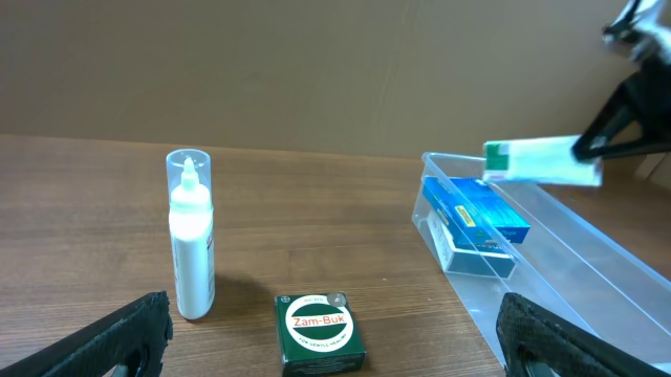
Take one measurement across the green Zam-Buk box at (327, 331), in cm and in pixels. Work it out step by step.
True size ≈ 6.4 cm
Edges: (277, 338), (356, 328)
Size in the image = sqrt((356 - 277)^2 + (338 - 328)^2) = 80 px
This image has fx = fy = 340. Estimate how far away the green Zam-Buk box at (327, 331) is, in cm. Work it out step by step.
Distance = focal length * true size / size in the image = 340 * 6.4 / 80 = 27.2 cm
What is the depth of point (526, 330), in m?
0.08
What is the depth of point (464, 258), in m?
0.36
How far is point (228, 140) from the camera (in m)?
0.58
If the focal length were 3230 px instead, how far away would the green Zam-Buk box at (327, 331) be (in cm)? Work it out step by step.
Distance = focal length * true size / size in the image = 3230 * 6.4 / 80 = 258.4 cm
